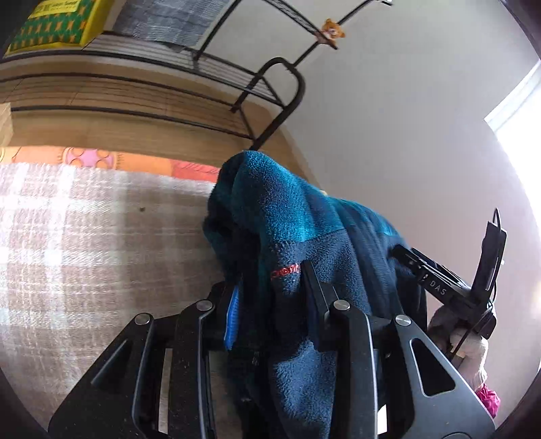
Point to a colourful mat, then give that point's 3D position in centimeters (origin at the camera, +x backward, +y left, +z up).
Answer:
(135, 162), at (-15.6, 12.3, 4.7)

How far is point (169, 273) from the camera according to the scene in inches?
4.94

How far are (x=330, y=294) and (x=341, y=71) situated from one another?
1174 mm

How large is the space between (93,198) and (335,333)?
16.7cm

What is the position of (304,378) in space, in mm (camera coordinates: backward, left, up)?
(-81, -17, -84)

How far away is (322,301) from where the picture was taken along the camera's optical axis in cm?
7.6

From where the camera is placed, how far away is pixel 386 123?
75.2 centimetres

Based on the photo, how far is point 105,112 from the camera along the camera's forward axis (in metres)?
0.447

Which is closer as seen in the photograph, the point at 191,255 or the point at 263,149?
the point at 191,255

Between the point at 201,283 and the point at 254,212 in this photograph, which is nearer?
the point at 254,212

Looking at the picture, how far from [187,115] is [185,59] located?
0.776 ft

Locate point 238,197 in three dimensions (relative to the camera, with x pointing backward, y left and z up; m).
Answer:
(-0.105, 0.016, 0.009)

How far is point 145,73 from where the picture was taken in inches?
24.84

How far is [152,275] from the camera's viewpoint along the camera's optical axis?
4.56 inches

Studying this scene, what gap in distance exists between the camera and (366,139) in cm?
83.3

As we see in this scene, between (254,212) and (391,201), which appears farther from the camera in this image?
(391,201)

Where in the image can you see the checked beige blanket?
(85, 236)

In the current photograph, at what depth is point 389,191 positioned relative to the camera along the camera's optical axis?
776 millimetres

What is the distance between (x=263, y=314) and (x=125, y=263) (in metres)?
0.093
